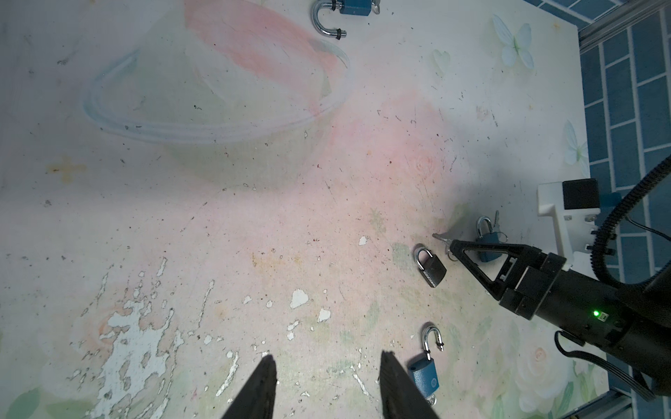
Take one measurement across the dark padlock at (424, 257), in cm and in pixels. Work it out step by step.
Real span ≈ 5.5 cm
Opposite edges: (416, 245), (440, 281)
Span in the image = sqrt((440 - 416)^2 + (281 - 245)^2) = 43 px
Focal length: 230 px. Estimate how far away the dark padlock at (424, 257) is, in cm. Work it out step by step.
Depth = focal length * real span / span in the image = 230 * 5.5 / 43 = 29.4 cm
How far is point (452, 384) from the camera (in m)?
0.330
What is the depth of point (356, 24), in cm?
30.5
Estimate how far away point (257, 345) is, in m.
0.243
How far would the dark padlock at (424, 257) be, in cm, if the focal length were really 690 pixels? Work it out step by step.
Depth = focal length * real span / span in the image = 690 * 5.5 / 43 = 88.3 cm
